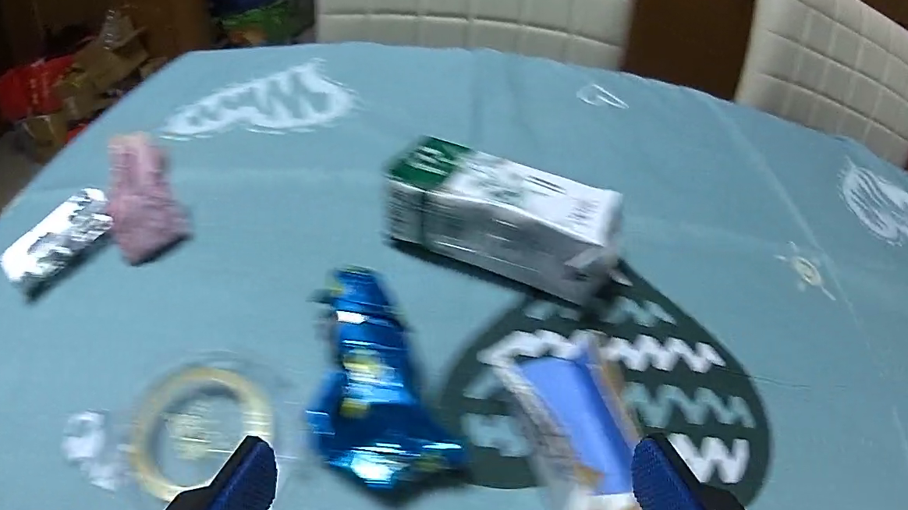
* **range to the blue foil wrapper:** 5.7 in
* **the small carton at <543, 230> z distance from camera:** 7.5 in
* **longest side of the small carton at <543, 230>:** 4.1 in
